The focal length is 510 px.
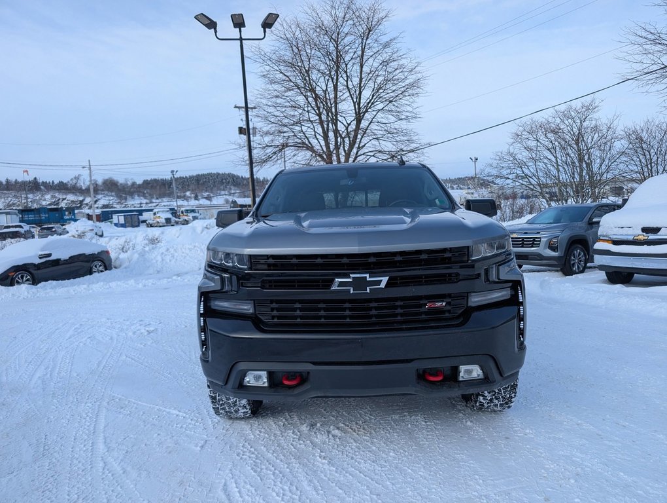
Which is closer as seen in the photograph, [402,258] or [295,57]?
[402,258]

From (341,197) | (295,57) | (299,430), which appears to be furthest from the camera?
(295,57)

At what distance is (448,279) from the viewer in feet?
9.08

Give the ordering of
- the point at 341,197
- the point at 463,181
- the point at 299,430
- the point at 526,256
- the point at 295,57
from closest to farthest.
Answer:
the point at 299,430 → the point at 341,197 → the point at 526,256 → the point at 295,57 → the point at 463,181

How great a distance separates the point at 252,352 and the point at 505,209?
31.3 m

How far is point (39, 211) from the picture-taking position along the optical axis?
6900 cm

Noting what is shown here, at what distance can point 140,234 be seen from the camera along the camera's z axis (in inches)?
800

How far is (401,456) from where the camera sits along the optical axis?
112 inches

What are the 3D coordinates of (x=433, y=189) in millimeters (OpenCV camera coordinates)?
(849, -526, 4309)

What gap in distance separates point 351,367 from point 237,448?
3.08ft

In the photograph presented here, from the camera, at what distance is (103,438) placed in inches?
127

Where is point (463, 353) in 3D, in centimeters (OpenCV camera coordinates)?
(70, 54, 271)

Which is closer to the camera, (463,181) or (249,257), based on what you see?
(249,257)

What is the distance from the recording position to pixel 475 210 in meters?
4.28

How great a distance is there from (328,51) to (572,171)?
1501 centimetres

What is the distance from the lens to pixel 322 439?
3.10 metres

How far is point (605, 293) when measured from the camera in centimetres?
757

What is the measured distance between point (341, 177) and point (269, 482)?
2.60 m

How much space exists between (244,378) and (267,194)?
2014mm

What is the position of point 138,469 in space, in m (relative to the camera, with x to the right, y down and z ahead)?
(-1.08, 1.21, 2.80)

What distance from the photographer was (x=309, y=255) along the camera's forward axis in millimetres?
2732

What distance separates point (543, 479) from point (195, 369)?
3.10 meters
